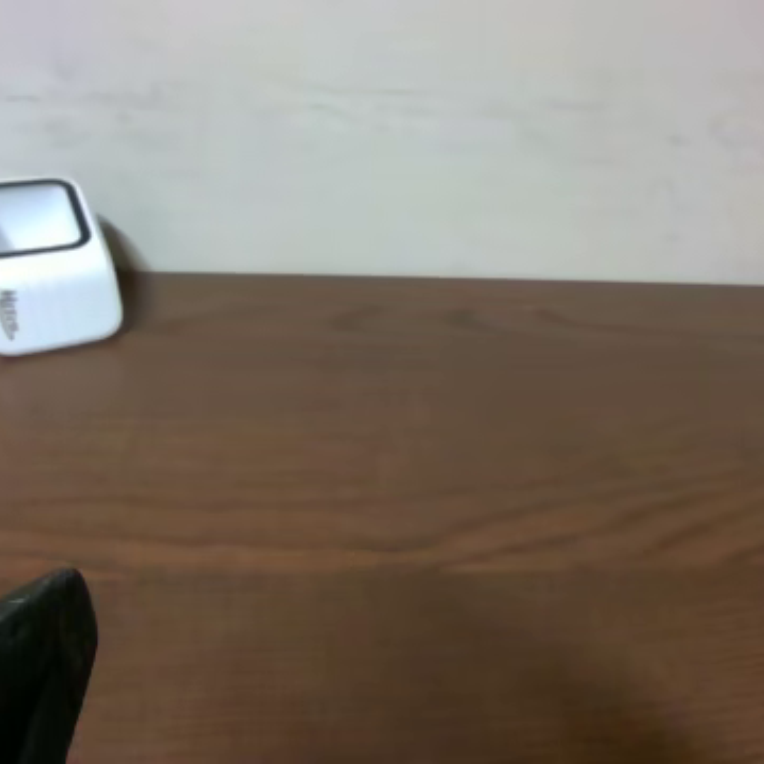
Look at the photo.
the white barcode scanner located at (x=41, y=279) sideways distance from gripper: Left 10 in.
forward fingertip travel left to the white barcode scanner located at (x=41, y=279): 14 in.
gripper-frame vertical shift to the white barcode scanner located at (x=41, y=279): Down 2 in.
